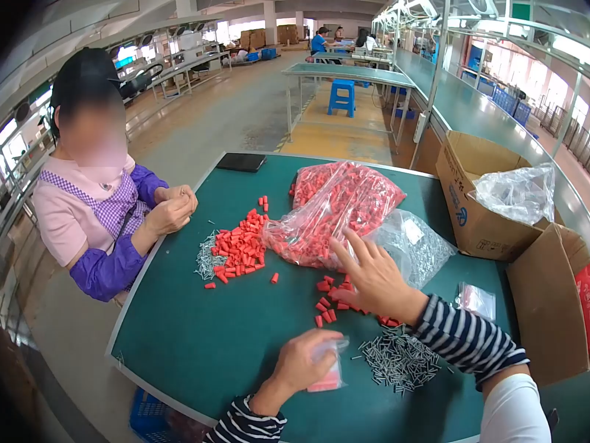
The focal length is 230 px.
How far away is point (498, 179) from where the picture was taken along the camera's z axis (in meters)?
0.356

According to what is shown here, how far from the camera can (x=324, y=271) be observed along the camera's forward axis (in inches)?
18.23

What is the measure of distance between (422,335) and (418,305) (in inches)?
1.84

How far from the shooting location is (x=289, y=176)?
0.678m

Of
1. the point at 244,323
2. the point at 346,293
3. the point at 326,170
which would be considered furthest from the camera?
the point at 326,170

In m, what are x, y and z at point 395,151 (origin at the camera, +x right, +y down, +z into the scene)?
(0.974, -0.697, 1.998)

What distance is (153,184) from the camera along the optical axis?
0.609 meters

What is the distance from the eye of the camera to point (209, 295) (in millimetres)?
441

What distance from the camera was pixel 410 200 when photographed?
0.588 m

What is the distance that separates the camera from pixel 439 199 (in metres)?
0.597

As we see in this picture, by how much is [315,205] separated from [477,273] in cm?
44.7

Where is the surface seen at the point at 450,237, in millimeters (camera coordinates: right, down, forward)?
(409, 40, 495)

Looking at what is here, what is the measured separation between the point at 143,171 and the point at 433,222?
90.8 centimetres

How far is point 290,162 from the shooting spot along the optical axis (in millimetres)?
719

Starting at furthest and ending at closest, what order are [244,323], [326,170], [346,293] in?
[326,170]
[244,323]
[346,293]

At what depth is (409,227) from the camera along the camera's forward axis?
1.492ft

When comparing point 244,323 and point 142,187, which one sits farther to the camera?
point 142,187

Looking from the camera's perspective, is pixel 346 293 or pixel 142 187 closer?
pixel 346 293

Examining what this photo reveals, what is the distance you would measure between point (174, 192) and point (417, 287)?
63.1 cm

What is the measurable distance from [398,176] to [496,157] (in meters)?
0.413

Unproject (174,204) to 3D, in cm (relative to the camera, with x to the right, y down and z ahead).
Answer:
(-25.9, -3.8, 43.7)

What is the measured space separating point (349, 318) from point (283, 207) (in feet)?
1.075
